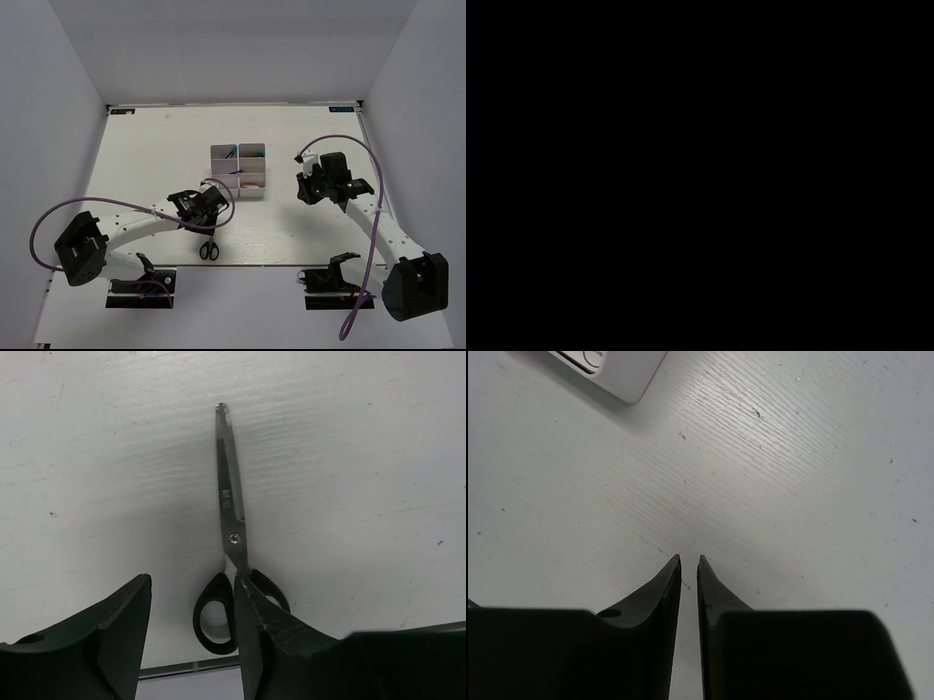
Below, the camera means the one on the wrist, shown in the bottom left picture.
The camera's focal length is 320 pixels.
<question>L/R offset to the scissors at (229, 532) from the tips, in cm? Round it. Digits only. Count left as positive.</question>
<answer>-2</answer>
<question>How far forward is the scissors at (229, 532), measured from the fingertips along where the gripper points, in cm? Round it. Digits only.</question>
<answer>4</answer>
